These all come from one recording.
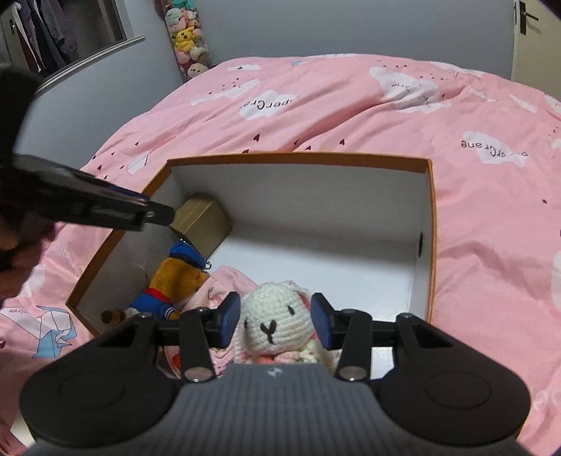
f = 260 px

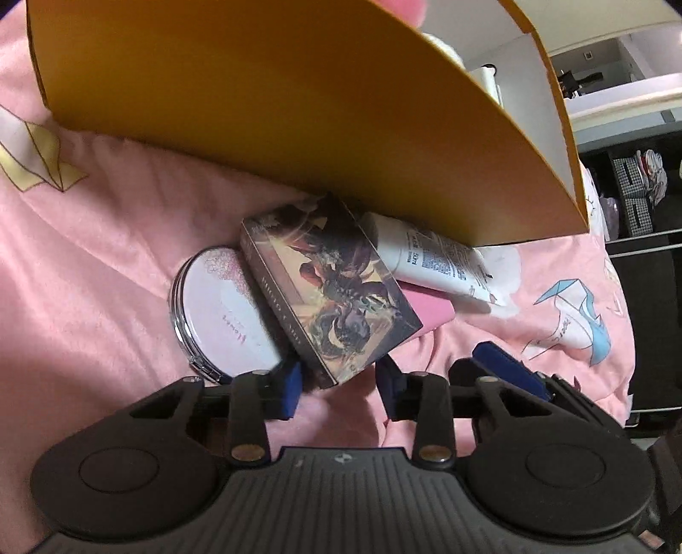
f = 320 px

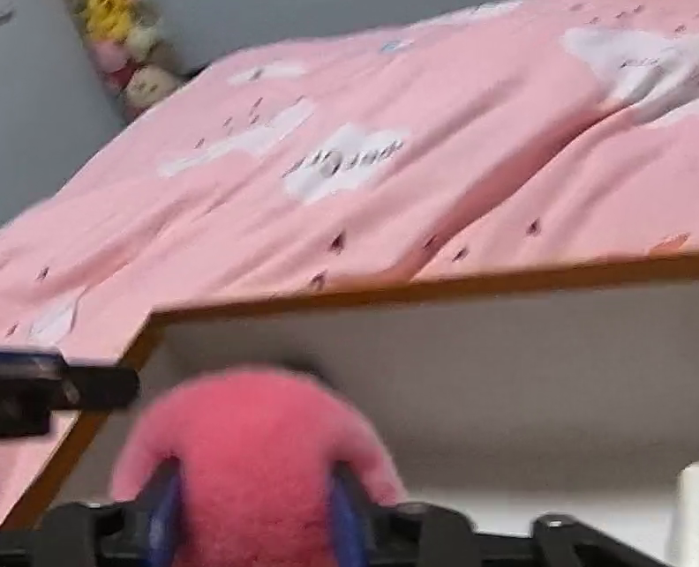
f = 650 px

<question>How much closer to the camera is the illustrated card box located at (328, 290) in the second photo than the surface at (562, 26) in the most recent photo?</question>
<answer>53.1 centimetres</answer>
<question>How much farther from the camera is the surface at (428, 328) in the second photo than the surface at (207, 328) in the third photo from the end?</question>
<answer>9.9 centimetres</answer>
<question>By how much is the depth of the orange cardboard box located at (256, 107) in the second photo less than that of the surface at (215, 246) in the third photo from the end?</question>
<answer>24.1 centimetres</answer>
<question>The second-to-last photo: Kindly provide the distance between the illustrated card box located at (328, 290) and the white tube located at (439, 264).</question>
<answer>8.8 centimetres</answer>
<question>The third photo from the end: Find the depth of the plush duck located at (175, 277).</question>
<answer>26.4 centimetres</answer>
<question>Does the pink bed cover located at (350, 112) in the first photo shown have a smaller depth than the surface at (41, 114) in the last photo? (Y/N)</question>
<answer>Y</answer>
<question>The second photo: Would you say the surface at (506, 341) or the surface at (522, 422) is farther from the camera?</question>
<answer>the surface at (506, 341)</answer>
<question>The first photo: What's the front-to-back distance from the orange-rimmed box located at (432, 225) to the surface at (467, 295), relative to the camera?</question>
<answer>3.0 centimetres</answer>
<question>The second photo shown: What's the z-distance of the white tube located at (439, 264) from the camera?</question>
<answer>19.6 centimetres</answer>
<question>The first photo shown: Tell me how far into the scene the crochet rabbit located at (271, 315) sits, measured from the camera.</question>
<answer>18.2 centimetres</answer>
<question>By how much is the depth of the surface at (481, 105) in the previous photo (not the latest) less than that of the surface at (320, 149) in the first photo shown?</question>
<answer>33.6 centimetres</answer>
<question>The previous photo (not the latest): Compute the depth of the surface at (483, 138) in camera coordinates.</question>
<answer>10.4 centimetres</answer>
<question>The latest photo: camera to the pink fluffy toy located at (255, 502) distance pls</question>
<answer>11.5 centimetres</answer>
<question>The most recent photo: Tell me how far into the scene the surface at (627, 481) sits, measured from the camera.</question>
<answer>28.8 centimetres</answer>
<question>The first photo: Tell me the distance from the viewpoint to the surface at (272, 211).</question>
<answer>30.6 centimetres</answer>
